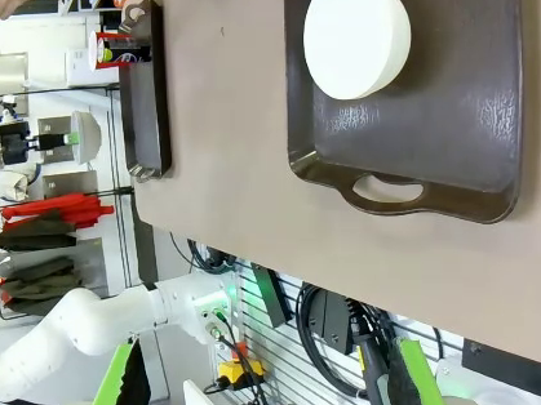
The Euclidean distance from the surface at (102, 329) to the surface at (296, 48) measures seven hundred twenty-nine millimetres.
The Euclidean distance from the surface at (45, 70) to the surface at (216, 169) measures four thousand fifty-six millimetres.
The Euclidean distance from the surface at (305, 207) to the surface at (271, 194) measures seventy-eight millimetres.
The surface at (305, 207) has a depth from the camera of five hundred sixty-eight millimetres.
